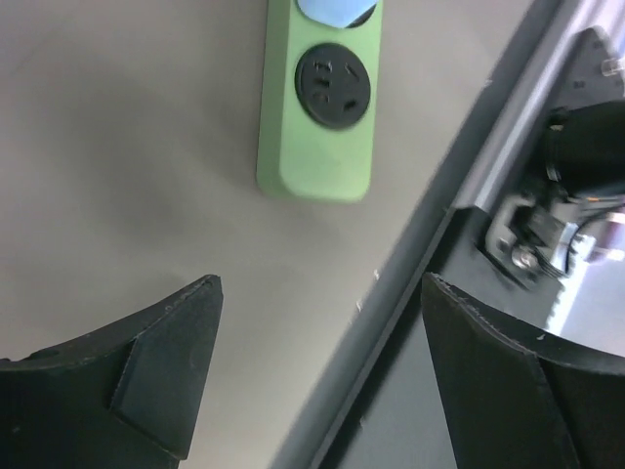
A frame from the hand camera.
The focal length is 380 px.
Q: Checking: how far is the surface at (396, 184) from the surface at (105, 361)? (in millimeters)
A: Approximately 182 mm
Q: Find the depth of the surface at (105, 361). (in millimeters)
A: Approximately 73 mm
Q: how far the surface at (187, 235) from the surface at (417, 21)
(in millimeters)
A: Approximately 180 mm
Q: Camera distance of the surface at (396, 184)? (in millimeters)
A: Approximately 223 mm
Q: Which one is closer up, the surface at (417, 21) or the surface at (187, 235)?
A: The surface at (187, 235)
